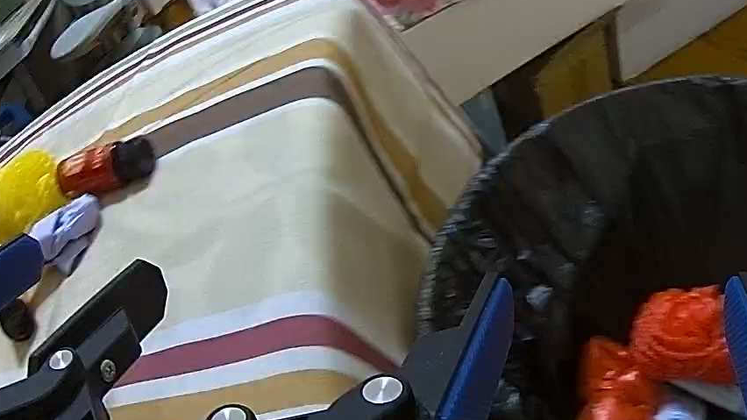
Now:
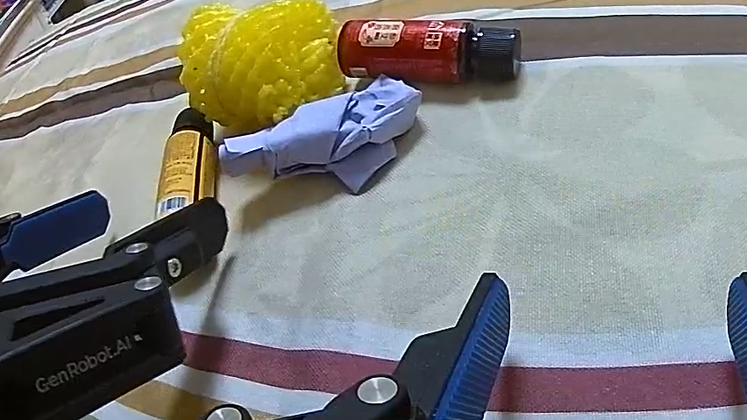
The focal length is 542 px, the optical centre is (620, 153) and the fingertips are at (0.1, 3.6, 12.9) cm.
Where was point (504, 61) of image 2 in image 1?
[134, 164]
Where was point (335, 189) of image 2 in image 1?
[61, 274]
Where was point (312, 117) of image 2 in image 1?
[41, 228]
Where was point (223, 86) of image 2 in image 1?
[1, 220]
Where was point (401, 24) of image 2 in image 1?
[85, 154]
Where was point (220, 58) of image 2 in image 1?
out of view
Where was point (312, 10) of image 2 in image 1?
[34, 160]
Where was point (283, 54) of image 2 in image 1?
[24, 190]
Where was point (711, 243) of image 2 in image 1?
[217, 258]
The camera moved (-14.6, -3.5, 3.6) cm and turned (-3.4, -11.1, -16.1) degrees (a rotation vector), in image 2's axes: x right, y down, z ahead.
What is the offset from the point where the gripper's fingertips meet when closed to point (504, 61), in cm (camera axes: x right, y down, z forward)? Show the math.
Match in image 1: (134, 164)
Lens distortion: too large to triangulate
Depth: about 18.9 cm
Right of the camera = (x - centre x) * depth / focal length = (504 - 620) * 18.9 / 542 = -4.0 cm
Down from the camera = (y - centre y) * depth / focal length = (61 - 153) * 18.9 / 542 = -3.2 cm
Offset = (right, down, depth) - fingertips = (-4.0, -3.2, 18.9) - (0.1, 3.6, 12.9) = (-4.1, -6.8, 6.0) cm
Is that point where the fingertips would close? no
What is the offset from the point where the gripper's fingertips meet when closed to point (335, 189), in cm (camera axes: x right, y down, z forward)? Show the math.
Match in image 1: (61, 274)
Lens distortion: too large to triangulate
Depth: about 16.3 cm
Right of the camera: about -9.5 cm
Down from the camera: about 1.2 cm
Offset = (right, down, depth) - fingertips = (-9.5, 1.2, 16.3) - (0.1, 3.6, 12.9) = (-9.6, -2.4, 3.4) cm
Is that point where the fingertips would close? no
